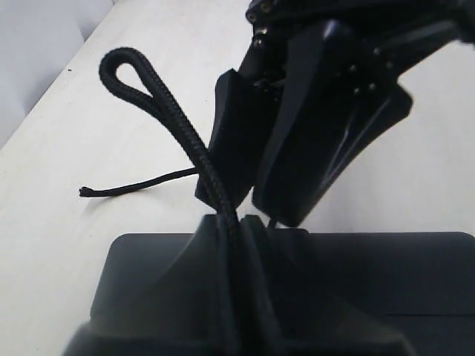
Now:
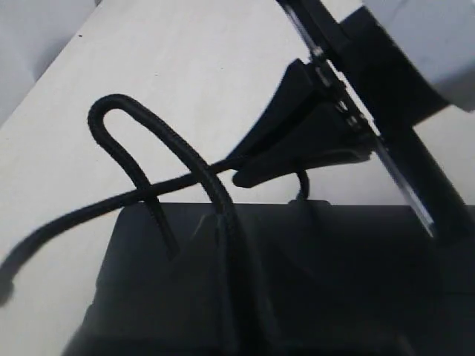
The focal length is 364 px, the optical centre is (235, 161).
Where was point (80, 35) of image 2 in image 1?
[69, 70]
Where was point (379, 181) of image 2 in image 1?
[355, 205]
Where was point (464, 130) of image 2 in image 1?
[430, 156]
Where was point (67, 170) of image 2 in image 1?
[59, 203]
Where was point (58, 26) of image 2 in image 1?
[47, 61]
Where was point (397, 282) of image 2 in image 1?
[371, 301]
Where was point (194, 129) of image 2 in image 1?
[182, 159]
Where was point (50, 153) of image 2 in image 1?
[42, 186]
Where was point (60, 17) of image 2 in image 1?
[50, 53]
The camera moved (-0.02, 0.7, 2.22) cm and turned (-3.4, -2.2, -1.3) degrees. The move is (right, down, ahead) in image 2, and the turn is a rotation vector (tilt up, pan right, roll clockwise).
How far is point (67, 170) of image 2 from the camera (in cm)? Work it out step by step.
In image 1: (59, 203)
Lens distortion: small
With the camera's turn undone = (59, 203) rotated by (3.4, 2.2, 1.3) degrees = (76, 177)
Disparity in x = 76 - 67 = 9 px, too small to triangulate
Depth by eye ≈ 38.6 cm
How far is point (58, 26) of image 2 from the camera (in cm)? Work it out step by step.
In image 1: (47, 61)
Lens distortion: small
With the camera's turn undone = (47, 61) rotated by (3.4, 2.2, 1.3) degrees = (64, 35)
Disparity in y = 35 - 26 = 9 px, too small to triangulate
Depth by eye ≈ 55.7 cm
